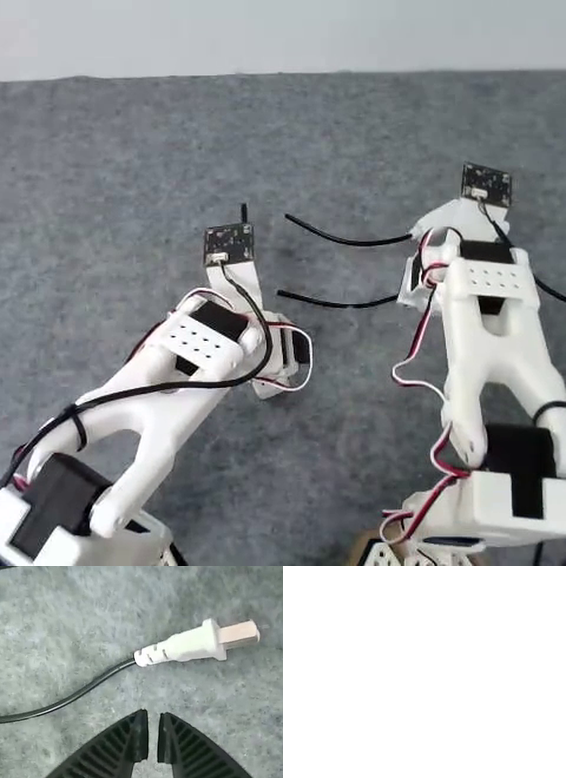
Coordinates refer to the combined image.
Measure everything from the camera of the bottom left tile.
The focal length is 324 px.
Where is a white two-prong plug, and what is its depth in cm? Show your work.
Position in the image: (187, 647)
Opposite edges: (152, 644), (259, 636)
Size in pixels = sqrt((259 - 152)^2 + (644 - 636)^2) = 107 px
True size ≈ 4.7 cm
Distance = focal length * true size / size in pixels = 324 * 4.7 / 107 = 14.2 cm
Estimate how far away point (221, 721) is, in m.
0.15
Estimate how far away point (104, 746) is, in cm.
10.5
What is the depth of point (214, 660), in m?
0.15
